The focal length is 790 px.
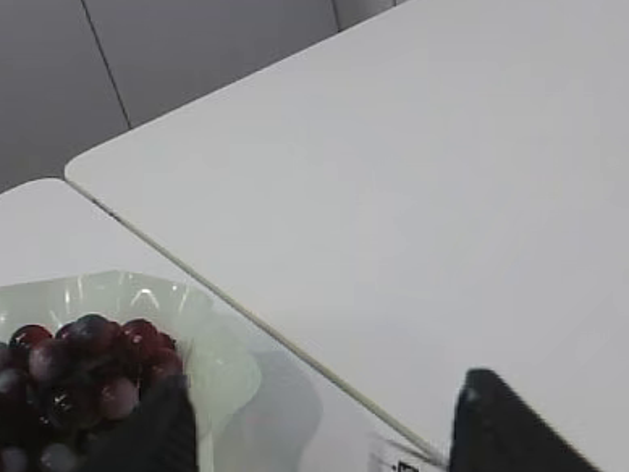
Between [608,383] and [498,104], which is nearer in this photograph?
[608,383]

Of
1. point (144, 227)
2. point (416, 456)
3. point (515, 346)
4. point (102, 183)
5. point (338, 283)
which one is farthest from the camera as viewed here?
point (102, 183)

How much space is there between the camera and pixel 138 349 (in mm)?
360

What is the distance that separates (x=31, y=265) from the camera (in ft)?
1.840

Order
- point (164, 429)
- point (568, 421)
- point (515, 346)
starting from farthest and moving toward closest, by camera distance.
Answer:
point (515, 346) > point (568, 421) > point (164, 429)

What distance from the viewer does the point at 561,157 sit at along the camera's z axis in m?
0.529

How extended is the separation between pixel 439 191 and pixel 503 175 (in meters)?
0.044

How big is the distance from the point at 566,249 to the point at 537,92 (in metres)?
0.214

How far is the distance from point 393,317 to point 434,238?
7.5 cm

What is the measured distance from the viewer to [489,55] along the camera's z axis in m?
0.702

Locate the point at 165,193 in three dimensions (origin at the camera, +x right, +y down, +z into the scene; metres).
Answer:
(-0.114, -0.033, 0.612)

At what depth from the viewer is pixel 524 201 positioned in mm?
495

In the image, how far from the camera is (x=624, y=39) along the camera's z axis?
0.665 m

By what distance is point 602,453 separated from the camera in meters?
0.327

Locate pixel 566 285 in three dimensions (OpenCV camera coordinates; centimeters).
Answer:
(13.3, 2.6, 41.8)

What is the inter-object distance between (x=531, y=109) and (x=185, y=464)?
0.537 metres

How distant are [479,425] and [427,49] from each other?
0.682 meters

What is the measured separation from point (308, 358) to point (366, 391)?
0.044 metres

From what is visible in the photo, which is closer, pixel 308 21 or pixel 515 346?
pixel 515 346

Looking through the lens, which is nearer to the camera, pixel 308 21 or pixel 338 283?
pixel 338 283

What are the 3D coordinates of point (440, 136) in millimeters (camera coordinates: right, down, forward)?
(95, -75, 592)

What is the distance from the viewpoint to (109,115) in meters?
1.144

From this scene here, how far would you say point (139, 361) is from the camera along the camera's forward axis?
36.2cm
